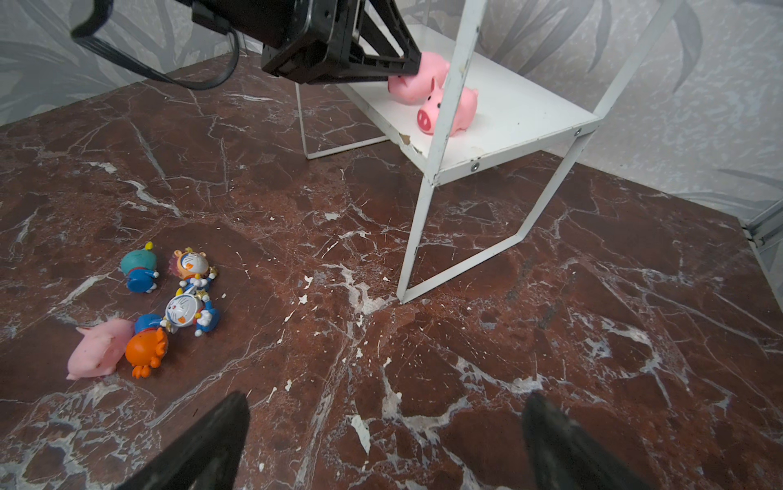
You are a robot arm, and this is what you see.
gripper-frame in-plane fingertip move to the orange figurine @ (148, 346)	Left by 7.6 inches, down by 3.4 inches.
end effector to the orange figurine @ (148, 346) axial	4.4 inches.
